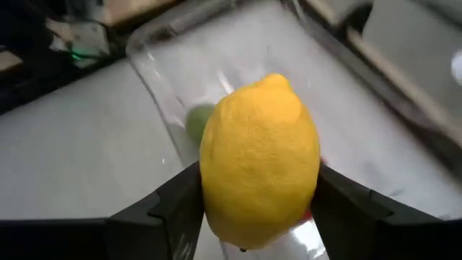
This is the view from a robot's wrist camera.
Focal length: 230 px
measured fingertip distance to the glossy yellow lemon: 1.2 inches.
